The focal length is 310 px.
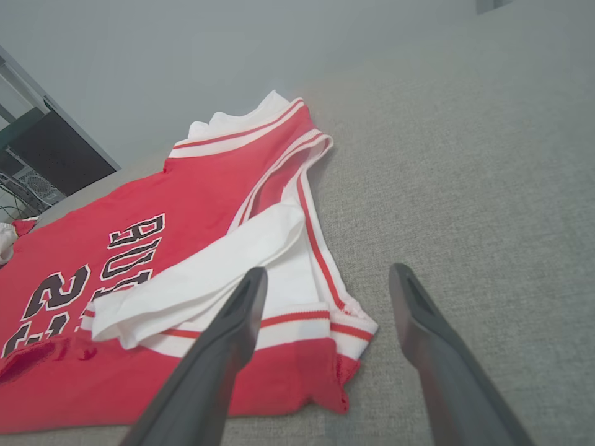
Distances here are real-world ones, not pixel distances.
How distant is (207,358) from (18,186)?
1572 mm

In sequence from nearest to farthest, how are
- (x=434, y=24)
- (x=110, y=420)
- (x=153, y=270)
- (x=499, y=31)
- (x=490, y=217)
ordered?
(x=490, y=217) < (x=110, y=420) < (x=153, y=270) < (x=499, y=31) < (x=434, y=24)

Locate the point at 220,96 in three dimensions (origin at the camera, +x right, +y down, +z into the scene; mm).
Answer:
(-174, -289, 741)

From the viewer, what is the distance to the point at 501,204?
13.0cm

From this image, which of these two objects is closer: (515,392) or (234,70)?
(515,392)

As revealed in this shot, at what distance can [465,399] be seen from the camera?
2.18 inches

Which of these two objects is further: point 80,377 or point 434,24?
point 434,24

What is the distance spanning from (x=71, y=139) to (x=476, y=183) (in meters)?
1.733

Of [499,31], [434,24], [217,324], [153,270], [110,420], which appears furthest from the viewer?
[434,24]

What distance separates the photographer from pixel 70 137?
4.765 feet

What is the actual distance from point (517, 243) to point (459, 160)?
0.059 m

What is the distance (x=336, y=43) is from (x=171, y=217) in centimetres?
55.0

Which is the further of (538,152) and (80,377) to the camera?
(80,377)

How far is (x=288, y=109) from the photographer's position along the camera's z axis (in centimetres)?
27.5

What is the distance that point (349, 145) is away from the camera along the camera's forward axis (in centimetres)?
21.5

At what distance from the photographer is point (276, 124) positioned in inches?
10.69

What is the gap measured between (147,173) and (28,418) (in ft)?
0.910

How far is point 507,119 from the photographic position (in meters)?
0.164

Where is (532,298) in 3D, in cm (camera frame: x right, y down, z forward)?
(8.5, 2.7, 10.1)

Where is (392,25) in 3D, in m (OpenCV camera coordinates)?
(0.182, -0.379, 0.596)

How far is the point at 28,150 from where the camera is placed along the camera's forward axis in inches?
49.34

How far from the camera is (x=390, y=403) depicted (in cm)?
10.1

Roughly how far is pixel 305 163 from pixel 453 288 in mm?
128
